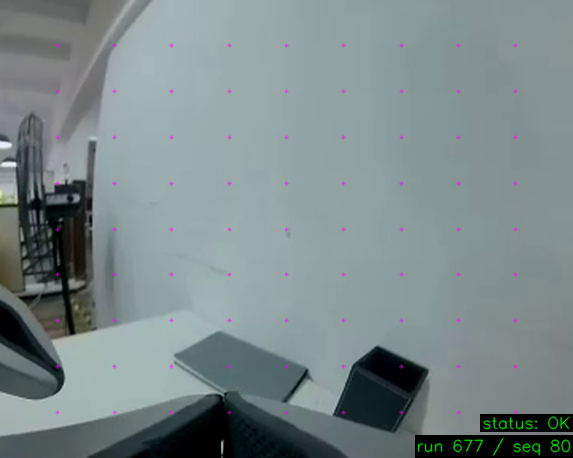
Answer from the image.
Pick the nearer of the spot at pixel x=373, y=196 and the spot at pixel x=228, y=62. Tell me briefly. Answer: It looks like the spot at pixel x=373, y=196 is nearer.
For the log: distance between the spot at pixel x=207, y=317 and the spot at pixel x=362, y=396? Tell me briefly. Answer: roughly 0.454 meters
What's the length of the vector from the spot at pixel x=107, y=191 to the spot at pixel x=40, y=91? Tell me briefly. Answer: It's about 4.263 meters.
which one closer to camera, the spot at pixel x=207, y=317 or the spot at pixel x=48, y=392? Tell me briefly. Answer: The spot at pixel x=48, y=392 is closer.
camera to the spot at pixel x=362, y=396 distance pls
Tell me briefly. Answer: Roughly 0.289 meters from the viewpoint.
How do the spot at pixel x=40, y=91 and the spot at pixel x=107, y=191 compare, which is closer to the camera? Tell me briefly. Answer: Going with the spot at pixel x=107, y=191.
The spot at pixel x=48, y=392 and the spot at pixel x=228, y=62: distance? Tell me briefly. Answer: Approximately 0.751 meters.
